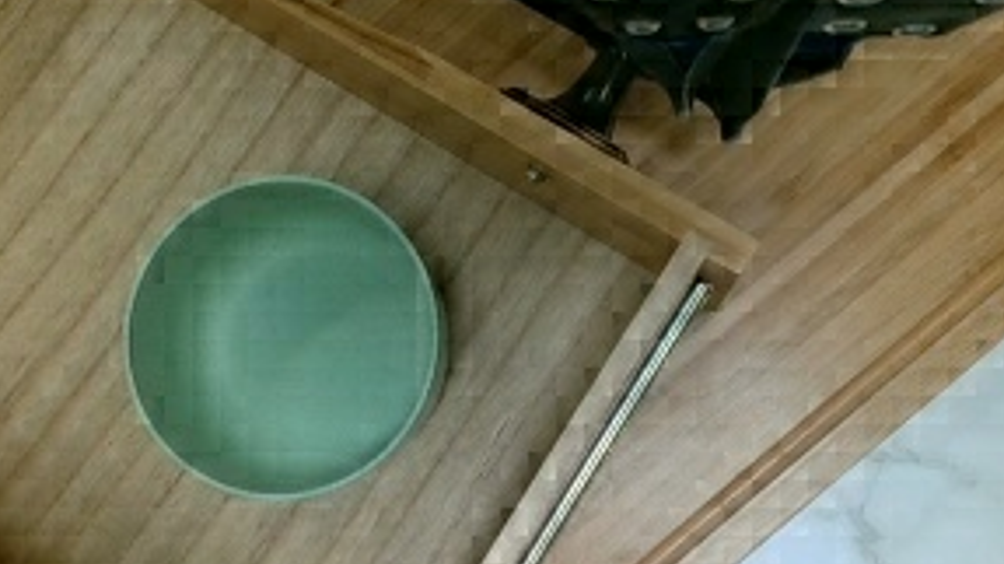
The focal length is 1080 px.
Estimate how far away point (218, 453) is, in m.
0.40
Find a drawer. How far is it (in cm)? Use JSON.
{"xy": [8, 155], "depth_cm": 45.0}
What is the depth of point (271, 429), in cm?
41.4
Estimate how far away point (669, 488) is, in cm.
41.9
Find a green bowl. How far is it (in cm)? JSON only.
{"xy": [285, 341], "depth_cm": 42.0}
